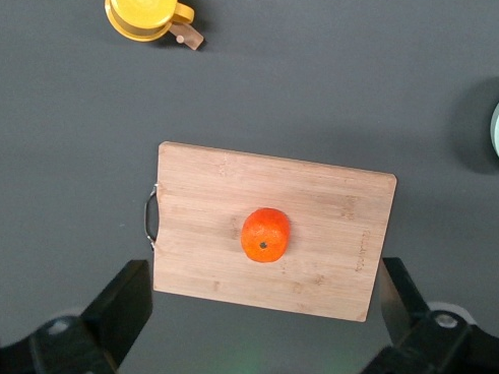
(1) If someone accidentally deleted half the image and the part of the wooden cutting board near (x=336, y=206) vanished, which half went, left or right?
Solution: Right
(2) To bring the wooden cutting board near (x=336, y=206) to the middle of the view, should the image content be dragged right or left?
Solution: Left
